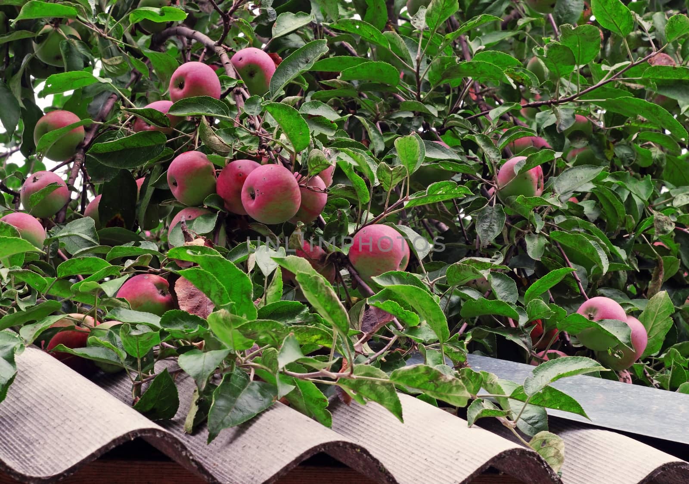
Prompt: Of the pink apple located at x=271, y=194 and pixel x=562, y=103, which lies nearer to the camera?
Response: The pink apple located at x=271, y=194.

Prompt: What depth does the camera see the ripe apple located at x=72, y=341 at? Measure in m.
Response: 1.075 meters.

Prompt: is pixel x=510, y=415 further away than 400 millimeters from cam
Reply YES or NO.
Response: YES.

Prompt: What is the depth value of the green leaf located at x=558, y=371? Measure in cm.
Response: 101.1 centimeters.

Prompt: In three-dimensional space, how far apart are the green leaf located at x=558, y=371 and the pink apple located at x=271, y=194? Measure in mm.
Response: 385 millimeters.

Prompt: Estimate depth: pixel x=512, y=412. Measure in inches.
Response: 39.6 inches.

